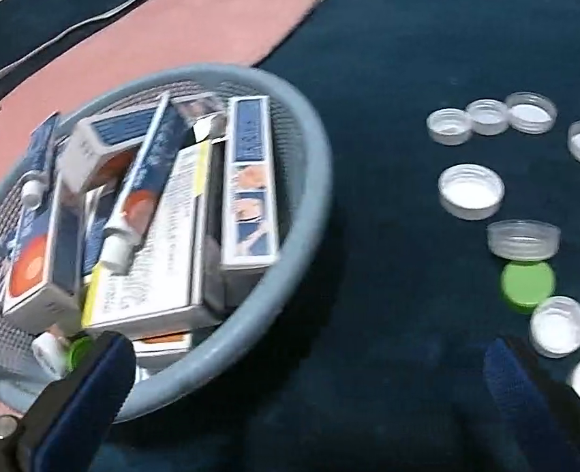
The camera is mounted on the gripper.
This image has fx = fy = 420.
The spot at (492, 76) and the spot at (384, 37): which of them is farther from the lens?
the spot at (384, 37)

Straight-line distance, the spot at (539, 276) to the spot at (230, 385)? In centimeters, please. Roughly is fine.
approx. 18 cm

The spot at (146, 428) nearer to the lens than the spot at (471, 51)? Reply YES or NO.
YES

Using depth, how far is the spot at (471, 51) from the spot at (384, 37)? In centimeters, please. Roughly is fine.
approx. 10 cm

